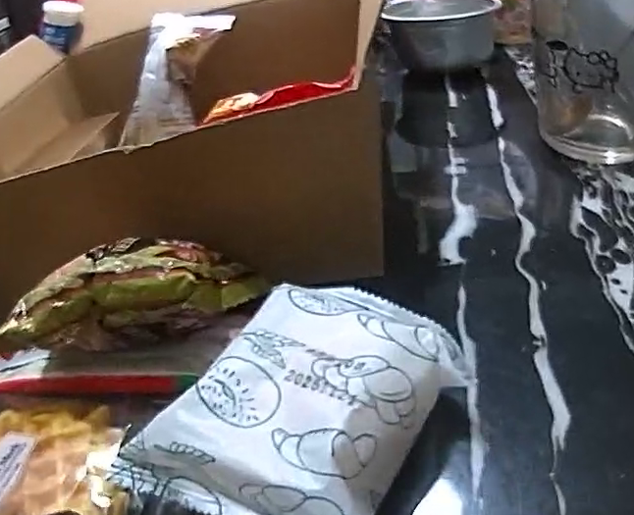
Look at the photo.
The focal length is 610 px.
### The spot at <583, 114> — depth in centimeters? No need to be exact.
30 cm, roughly.

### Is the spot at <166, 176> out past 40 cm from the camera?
no

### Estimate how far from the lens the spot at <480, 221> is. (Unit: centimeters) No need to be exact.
29 cm.

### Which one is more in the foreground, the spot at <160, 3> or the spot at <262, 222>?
Pretty sure it's the spot at <262, 222>.

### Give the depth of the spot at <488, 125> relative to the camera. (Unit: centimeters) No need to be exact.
Roughly 38 cm.

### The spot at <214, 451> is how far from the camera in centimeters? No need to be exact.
Roughly 16 cm from the viewpoint.

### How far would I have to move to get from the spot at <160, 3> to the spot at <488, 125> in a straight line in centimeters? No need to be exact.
Estimated: 27 cm.

